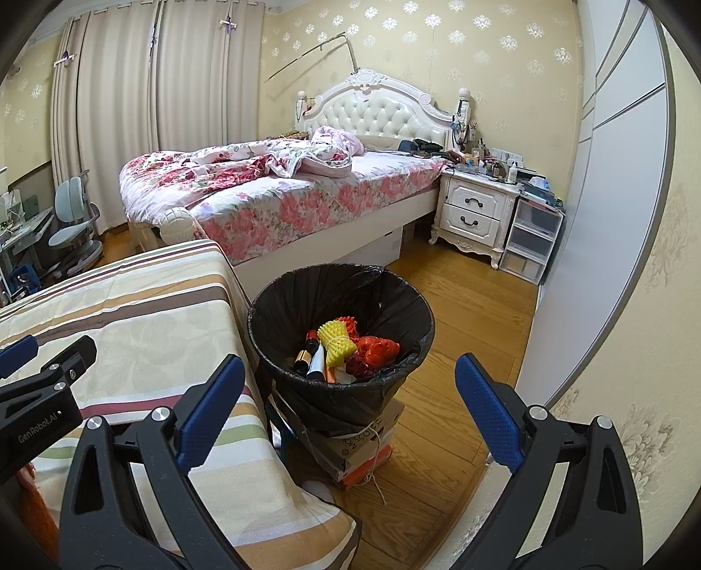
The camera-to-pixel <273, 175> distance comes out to 36.0 in.
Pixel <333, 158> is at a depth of 37.9 in.
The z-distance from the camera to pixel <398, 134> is 79.3 in.
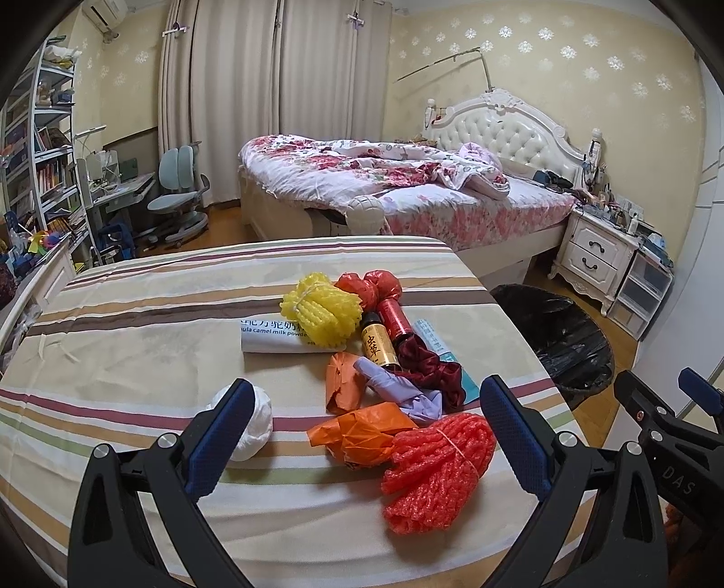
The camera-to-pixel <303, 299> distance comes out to 9.3 in.
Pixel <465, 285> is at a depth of 13.9 in.
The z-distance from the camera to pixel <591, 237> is 51.5 in.
